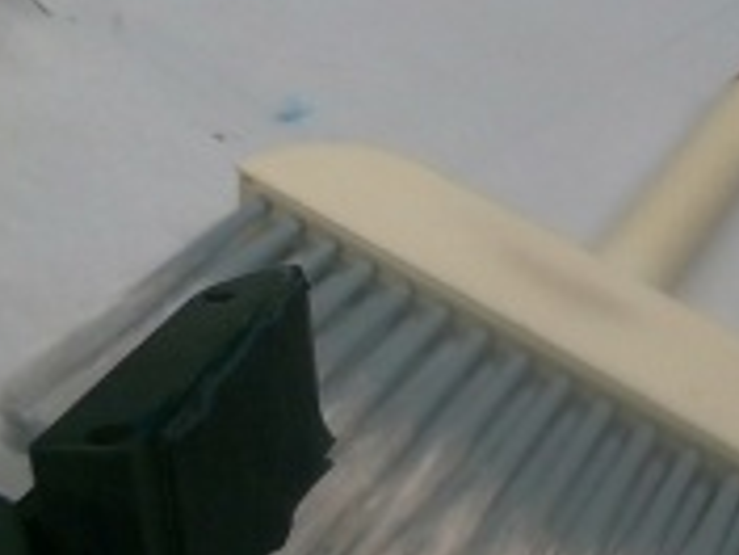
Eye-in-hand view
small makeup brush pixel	Not in this picture.
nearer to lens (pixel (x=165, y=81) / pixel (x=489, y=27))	pixel (x=165, y=81)
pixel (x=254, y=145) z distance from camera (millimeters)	248
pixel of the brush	(x=606, y=313)
